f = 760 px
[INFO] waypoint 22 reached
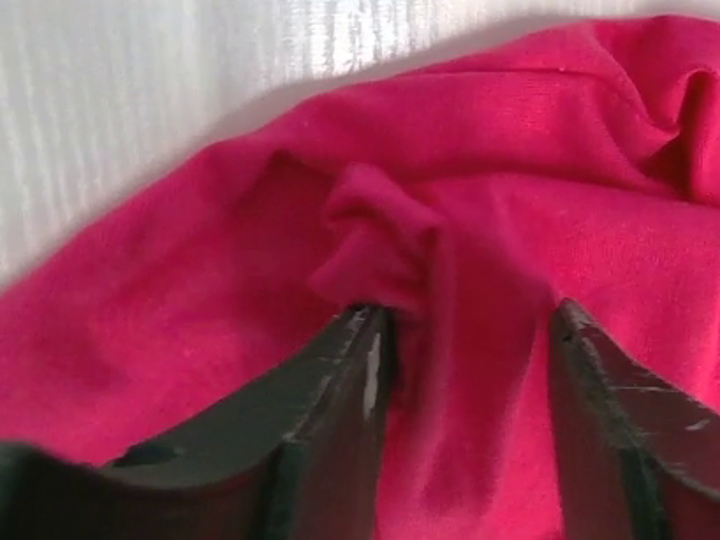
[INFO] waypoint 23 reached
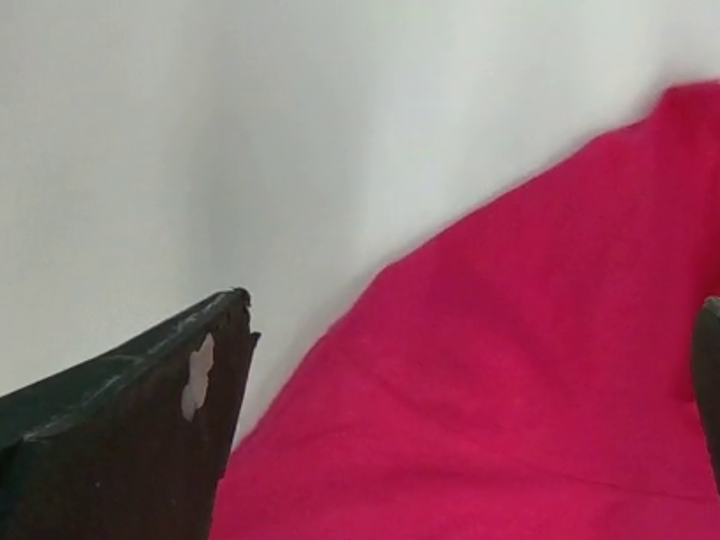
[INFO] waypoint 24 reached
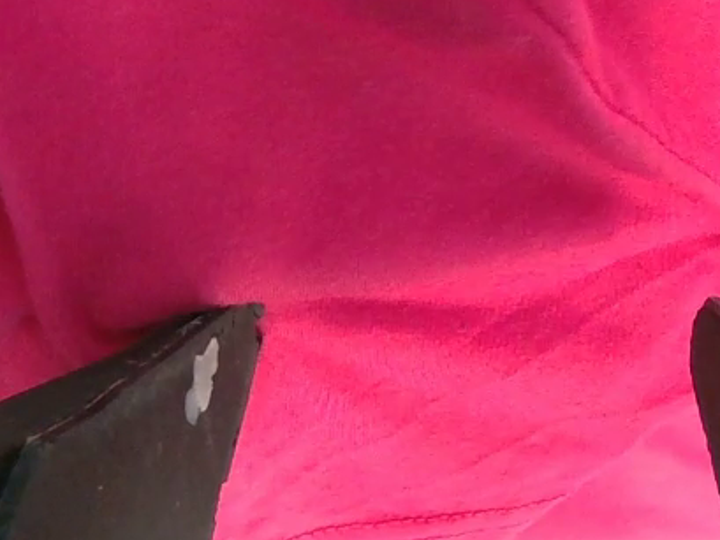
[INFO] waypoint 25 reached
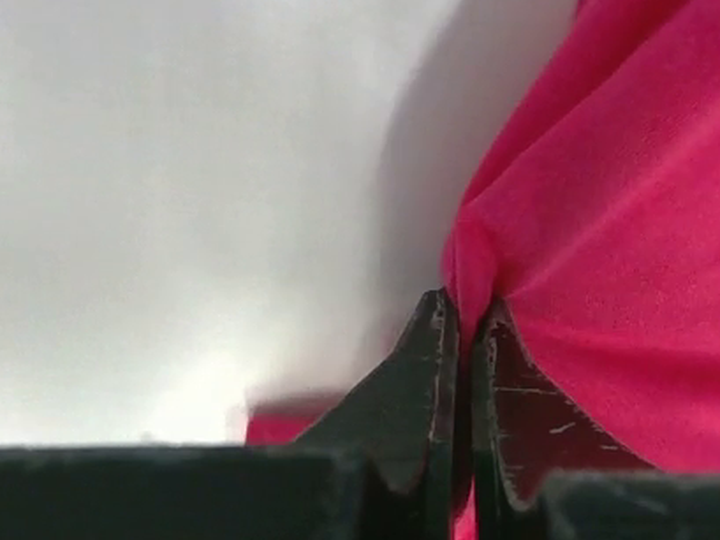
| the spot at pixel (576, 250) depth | 0.14m. |
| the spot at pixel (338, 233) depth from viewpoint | 0.14m. |
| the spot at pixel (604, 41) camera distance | 0.13m. |
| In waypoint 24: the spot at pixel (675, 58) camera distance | 0.15m. |
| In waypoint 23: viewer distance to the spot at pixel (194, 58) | 0.30m. |
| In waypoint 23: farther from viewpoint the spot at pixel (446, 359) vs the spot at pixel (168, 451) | The spot at pixel (446, 359). |
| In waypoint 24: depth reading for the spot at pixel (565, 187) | 0.15m. |
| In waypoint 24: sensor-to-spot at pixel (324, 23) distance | 0.13m. |
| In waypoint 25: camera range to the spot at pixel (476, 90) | 0.13m. |
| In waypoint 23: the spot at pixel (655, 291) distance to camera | 0.29m. |
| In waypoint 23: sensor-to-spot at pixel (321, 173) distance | 0.30m. |
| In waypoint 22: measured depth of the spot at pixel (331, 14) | 0.14m. |
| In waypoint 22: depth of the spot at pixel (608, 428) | 0.08m. |
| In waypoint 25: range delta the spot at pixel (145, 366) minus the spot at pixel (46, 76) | 0.03m. |
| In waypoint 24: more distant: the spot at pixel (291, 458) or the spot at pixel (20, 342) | The spot at pixel (291, 458). |
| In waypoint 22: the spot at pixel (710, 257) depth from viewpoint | 0.16m. |
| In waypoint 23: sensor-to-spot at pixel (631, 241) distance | 0.29m. |
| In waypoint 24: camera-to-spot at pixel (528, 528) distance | 0.23m. |
